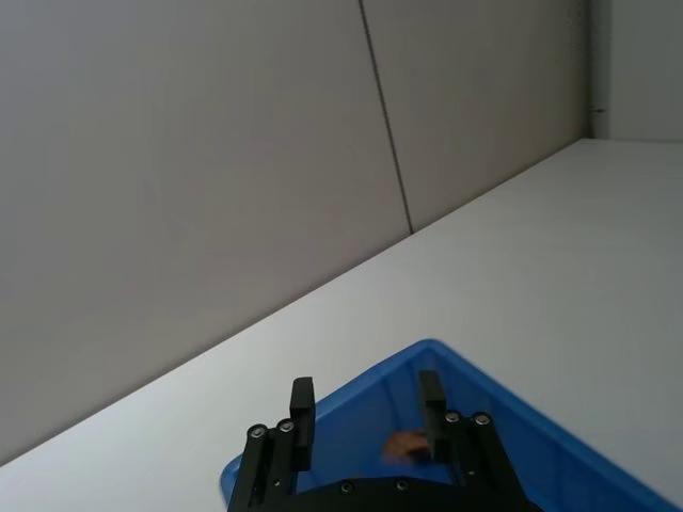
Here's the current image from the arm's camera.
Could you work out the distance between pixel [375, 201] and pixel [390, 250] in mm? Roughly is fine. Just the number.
73

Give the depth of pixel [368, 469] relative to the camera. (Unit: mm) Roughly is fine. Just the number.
298

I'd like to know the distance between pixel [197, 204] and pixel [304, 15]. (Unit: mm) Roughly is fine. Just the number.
239

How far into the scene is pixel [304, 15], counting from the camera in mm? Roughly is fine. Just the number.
462

